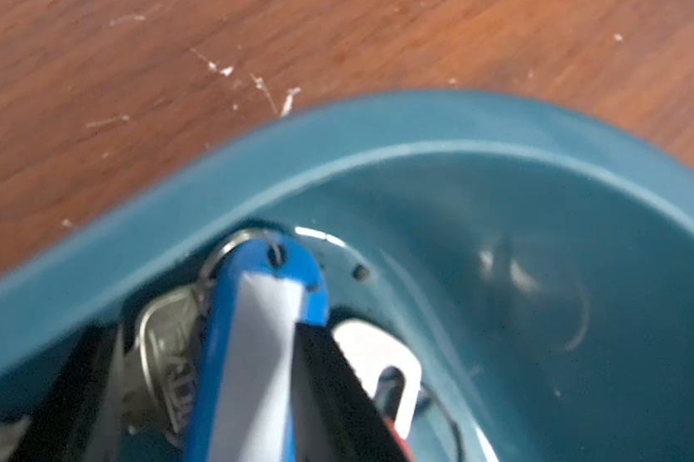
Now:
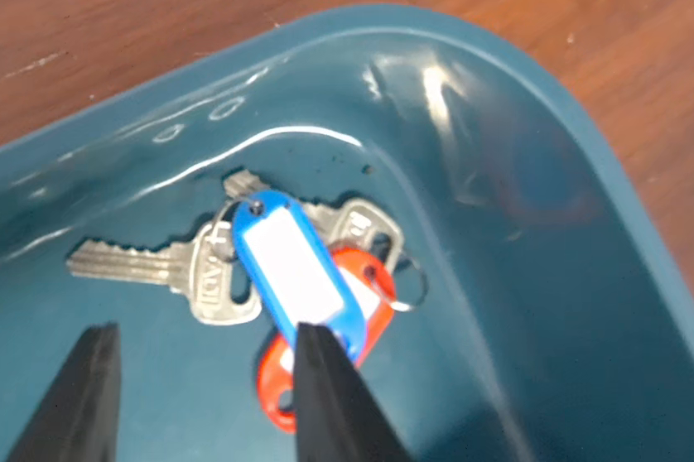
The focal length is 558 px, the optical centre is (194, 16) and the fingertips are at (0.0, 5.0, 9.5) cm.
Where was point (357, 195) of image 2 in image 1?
[349, 315]
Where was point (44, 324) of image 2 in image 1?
out of view
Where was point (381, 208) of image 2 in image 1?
[384, 328]
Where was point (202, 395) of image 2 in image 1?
out of view
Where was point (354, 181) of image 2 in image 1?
[342, 293]
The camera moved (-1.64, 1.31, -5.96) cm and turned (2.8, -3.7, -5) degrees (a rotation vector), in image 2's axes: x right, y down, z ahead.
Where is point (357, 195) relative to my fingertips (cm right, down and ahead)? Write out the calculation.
Match in image 1: (349, 315)
Lens distortion: small
Without the rotation = (349, 315) rotated by (-2.8, 3.7, 5) degrees = (364, 372)
Parallax in y = 372 − 195 = 177 px
Pixels from centre = 372 − 16 = 356 px
Depth = (focal length × move down − pixels from centre × move ahead) / parallax = (558 × 1.31 − 356 × (-5.96)) / 177 = (730.98 − (-2121.76)) / 177 = 2852.74 / 177 = 16.1 cm
Right of the camera ≈ 4.7 cm
Down from the camera ≈ 4.8 cm
Offset = (right, down, depth) − fingertips = (4.7, 4.8, 16.1) − (0.0, 5.0, 9.5) = (4.7, -0.2, 6.6) cm
Is that point where the fingertips would close? no
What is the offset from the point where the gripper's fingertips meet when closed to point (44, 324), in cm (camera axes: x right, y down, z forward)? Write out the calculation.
Match in image 1: out of view, so can't triangulate
Depth ≈ 14.4 cm
Right of the camera ≈ -3.9 cm
Down from the camera ≈ 7.4 cm
Offset = (right, down, depth) − fingertips = (-3.9, 7.4, 14.4) − (0.0, 5.0, 9.5) = (-3.9, 2.4, 4.9) cm
Is that point where the fingertips would close? no
